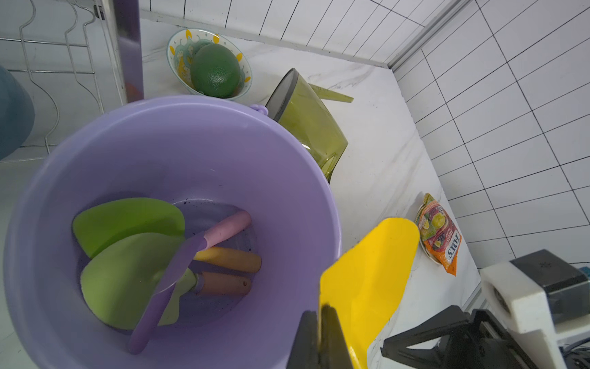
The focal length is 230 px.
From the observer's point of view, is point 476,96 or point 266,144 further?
point 476,96

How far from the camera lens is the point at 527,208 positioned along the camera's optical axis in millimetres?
554

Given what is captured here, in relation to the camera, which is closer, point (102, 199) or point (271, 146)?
point (102, 199)

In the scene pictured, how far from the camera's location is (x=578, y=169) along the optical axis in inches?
18.51

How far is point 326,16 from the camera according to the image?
0.539 m

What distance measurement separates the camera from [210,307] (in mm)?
288

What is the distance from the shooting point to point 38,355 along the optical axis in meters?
0.114

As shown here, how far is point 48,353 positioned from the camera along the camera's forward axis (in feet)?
0.381

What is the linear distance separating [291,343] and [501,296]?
0.495 feet

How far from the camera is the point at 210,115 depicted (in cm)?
19.7

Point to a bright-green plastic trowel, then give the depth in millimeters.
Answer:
[128, 221], 191 millimeters

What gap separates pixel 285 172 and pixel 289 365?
0.635 feet

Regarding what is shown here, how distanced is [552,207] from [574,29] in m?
0.369

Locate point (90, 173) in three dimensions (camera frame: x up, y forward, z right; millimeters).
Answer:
(6, 160, -133)

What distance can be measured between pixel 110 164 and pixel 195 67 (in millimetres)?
218

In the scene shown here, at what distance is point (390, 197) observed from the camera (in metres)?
0.557

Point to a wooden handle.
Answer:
(222, 284)

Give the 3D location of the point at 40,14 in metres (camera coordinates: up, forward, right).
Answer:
(0.198, 0.316, -0.316)

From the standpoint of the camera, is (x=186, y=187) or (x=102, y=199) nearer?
(x=102, y=199)
